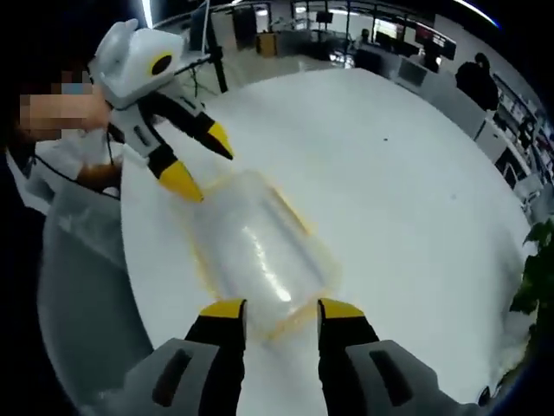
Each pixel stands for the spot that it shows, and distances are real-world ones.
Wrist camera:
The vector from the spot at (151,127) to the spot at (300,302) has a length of 25.4 centimetres.
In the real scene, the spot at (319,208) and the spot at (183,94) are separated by 23.9 centimetres, point to point.
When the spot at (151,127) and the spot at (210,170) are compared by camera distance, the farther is the spot at (210,170).
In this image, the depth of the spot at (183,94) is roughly 15.3 centimetres.
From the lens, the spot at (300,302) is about 20.6 centimetres away.
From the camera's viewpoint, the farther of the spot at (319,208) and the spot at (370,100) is the spot at (370,100).
